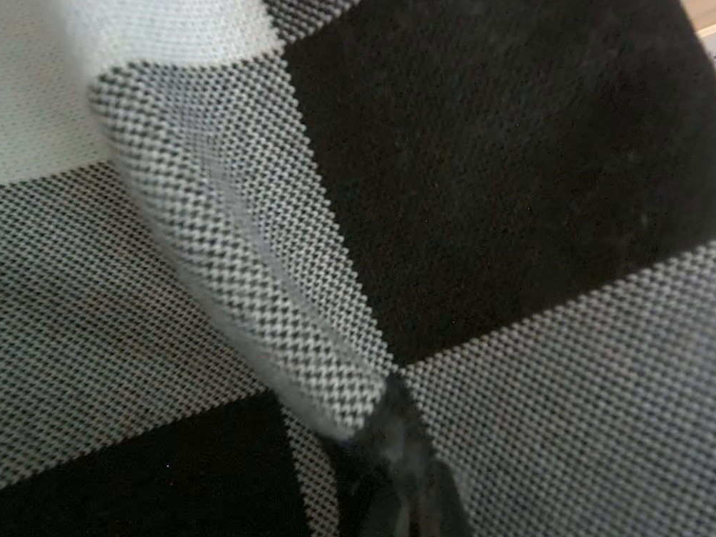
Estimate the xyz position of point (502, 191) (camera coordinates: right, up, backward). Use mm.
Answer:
(27, 13, -84)

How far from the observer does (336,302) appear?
9.0cm

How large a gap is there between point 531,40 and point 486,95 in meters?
0.013

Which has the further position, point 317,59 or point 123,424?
point 123,424

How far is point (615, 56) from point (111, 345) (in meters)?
0.117

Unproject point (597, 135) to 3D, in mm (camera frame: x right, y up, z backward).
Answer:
(44, 23, -82)

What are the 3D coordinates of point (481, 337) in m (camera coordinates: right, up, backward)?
(0.022, -0.011, -0.085)

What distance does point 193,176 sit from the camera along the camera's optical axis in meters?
0.085

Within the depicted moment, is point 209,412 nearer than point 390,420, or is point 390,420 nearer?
point 390,420

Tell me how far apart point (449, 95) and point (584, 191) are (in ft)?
0.098

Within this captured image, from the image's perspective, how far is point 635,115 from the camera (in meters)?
0.081

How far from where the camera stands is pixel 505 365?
0.275ft

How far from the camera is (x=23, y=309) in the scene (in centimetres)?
11.2

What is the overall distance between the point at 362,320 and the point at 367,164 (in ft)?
0.089

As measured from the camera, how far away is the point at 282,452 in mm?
105

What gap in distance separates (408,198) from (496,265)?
0.020 metres

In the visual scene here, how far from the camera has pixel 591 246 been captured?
0.082m

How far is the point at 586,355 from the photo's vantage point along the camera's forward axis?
8.1 cm

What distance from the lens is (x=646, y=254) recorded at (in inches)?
3.13

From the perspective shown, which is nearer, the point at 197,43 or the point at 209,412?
the point at 197,43

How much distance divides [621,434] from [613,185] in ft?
0.133
